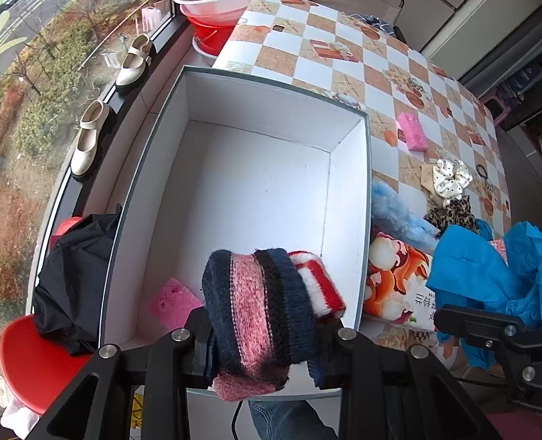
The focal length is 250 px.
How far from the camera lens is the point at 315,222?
301mm

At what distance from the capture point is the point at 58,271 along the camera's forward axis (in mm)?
333

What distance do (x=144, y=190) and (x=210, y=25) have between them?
837mm

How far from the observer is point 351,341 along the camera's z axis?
74mm

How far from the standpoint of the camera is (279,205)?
29.6 centimetres

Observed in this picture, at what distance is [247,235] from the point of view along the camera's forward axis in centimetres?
27.9

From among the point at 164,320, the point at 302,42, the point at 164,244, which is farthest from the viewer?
the point at 302,42

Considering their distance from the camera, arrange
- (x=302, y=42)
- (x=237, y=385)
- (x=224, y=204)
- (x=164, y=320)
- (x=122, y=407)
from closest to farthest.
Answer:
(x=122, y=407) < (x=237, y=385) < (x=164, y=320) < (x=224, y=204) < (x=302, y=42)

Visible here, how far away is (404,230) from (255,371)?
0.276m

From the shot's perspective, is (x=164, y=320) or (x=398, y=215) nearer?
(x=164, y=320)

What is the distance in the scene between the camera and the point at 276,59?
13.97 inches

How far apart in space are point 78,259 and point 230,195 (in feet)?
1.115

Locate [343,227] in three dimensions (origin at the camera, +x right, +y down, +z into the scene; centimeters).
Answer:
(7.7, 0.8, 25.3)

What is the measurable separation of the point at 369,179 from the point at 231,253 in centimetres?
18.3

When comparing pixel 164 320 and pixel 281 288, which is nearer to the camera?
pixel 281 288

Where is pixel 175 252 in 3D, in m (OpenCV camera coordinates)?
(-0.105, 0.036, 0.257)

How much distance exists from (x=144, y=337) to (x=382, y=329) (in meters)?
0.300

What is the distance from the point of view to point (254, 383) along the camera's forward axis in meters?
0.072

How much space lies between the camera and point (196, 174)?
0.282m

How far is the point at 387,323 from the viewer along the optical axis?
246mm

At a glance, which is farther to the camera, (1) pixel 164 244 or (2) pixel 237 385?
(1) pixel 164 244

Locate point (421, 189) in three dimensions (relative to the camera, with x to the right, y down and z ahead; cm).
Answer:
(25.4, -5.3, 36.0)

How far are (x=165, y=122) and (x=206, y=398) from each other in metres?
0.864
